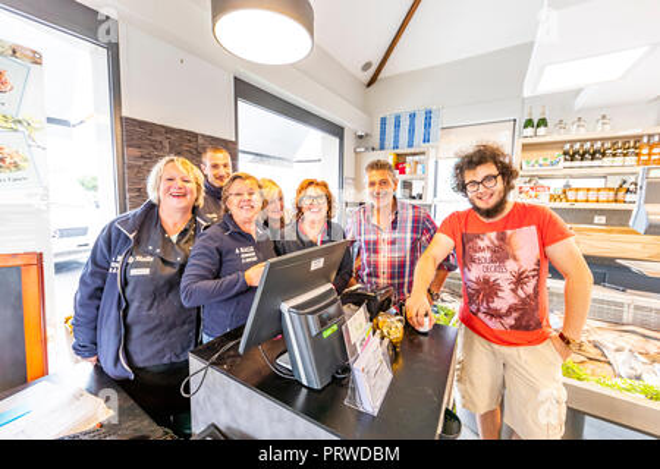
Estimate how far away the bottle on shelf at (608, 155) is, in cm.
258.4
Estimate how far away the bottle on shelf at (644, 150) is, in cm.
236.7
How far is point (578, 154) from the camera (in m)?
2.71
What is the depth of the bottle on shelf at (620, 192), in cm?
254.1
